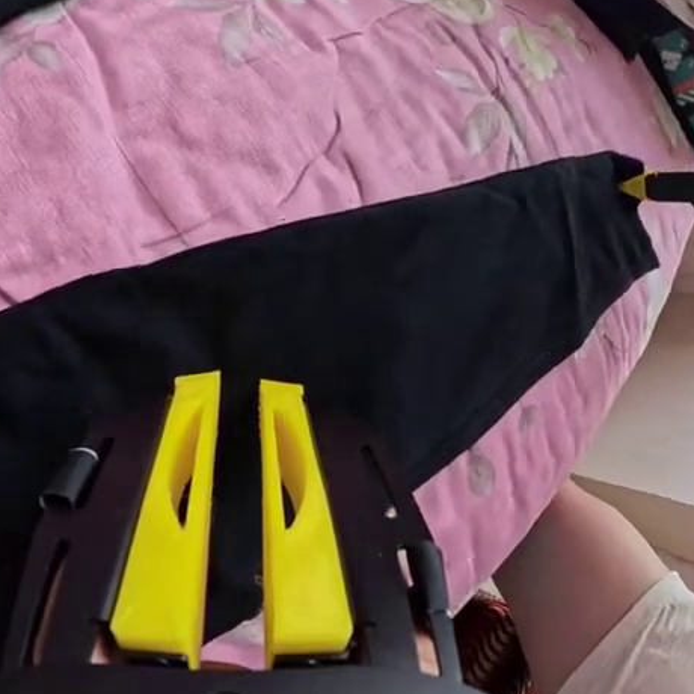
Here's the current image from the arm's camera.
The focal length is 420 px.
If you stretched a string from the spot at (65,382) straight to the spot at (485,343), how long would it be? 20.4 centimetres
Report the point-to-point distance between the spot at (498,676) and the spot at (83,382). 56.5 centimetres
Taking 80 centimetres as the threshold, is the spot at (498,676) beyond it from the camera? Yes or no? No
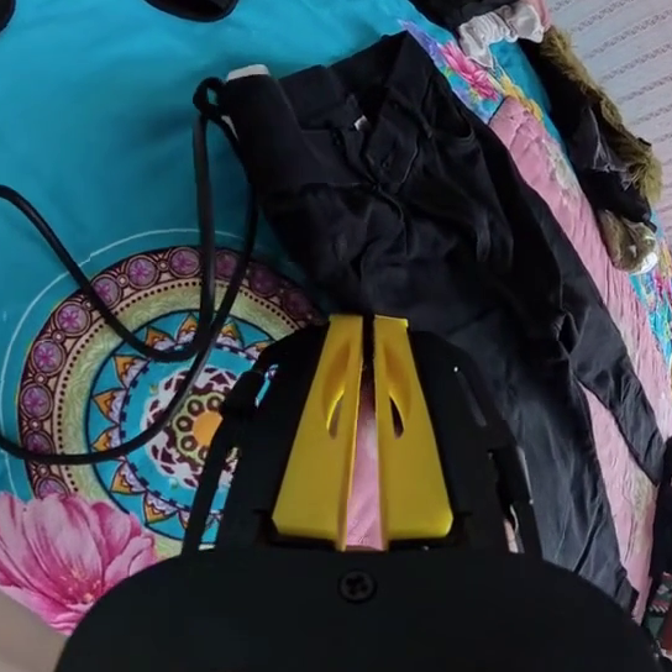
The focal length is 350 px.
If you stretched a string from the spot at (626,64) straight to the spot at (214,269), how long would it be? 182.1 centimetres
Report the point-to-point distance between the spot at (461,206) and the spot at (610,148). 60.8 centimetres
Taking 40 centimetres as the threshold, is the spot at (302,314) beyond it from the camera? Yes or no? No
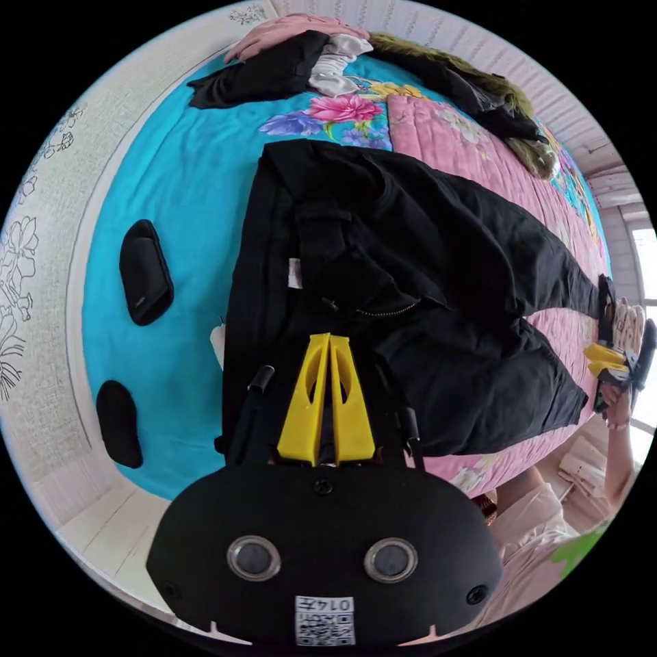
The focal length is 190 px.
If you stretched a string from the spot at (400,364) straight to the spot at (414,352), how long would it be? 2.0 centimetres
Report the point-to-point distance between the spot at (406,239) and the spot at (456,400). 18.0 centimetres
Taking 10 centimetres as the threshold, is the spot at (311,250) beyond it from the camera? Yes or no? Yes
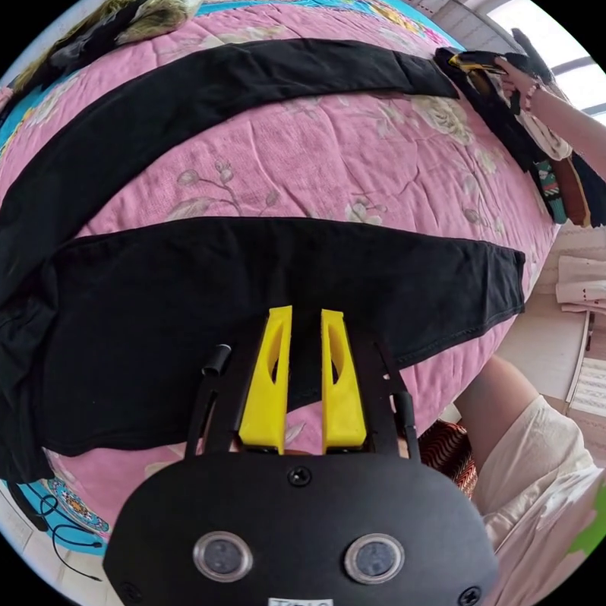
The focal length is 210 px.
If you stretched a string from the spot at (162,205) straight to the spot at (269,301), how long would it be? 11.9 centimetres
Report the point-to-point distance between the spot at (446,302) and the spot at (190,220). 25.4 centimetres
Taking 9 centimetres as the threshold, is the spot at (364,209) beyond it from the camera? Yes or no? Yes
